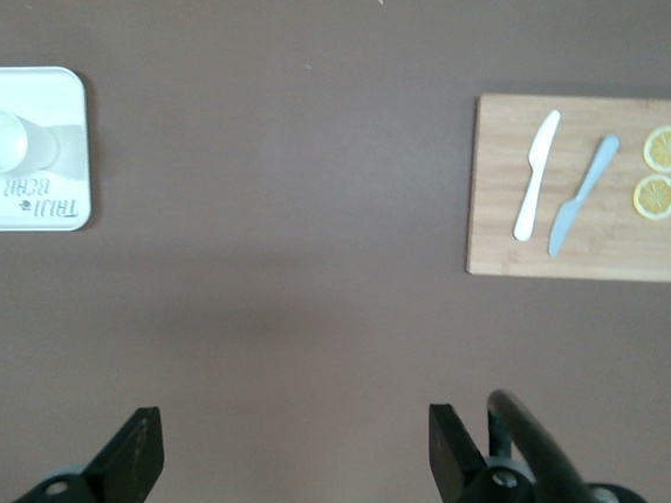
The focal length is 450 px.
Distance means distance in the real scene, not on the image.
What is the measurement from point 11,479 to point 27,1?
686mm

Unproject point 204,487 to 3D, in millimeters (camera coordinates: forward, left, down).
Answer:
(667, 195, 351)

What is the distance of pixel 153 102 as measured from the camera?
606 mm

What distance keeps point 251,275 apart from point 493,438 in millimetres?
536

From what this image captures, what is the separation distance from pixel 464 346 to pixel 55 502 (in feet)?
1.980

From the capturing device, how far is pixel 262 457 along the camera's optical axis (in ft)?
2.173

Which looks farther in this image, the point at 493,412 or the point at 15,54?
the point at 15,54

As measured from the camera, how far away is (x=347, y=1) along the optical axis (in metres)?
0.592

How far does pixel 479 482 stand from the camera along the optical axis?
0.105m

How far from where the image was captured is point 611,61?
0.601m

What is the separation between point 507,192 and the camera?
613 mm

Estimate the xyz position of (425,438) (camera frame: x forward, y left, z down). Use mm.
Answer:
(659, -130, 270)

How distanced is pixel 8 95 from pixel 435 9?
588 mm

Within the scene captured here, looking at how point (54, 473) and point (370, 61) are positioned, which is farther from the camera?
point (54, 473)

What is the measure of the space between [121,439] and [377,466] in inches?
24.07

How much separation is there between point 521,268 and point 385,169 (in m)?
0.230

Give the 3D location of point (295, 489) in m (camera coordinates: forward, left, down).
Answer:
(0.668, 0.059, 0.352)

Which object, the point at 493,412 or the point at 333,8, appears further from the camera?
the point at 333,8

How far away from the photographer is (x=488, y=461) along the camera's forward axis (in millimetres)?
118

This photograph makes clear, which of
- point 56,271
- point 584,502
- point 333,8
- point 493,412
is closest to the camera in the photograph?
point 584,502

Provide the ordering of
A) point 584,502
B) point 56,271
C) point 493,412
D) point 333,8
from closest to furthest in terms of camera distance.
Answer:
point 584,502 → point 493,412 → point 333,8 → point 56,271

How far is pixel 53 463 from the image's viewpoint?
66.3 cm

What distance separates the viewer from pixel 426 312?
0.639 metres
